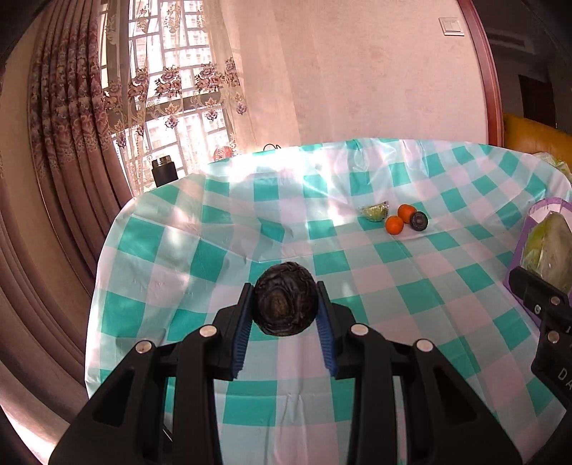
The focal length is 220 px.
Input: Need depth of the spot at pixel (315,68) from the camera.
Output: 848mm
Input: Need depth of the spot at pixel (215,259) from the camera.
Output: 335mm
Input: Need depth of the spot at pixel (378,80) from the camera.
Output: 704mm
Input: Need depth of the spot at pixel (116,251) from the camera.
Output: 223mm
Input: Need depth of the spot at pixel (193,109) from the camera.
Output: 973mm
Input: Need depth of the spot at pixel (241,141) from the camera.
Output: 1210mm
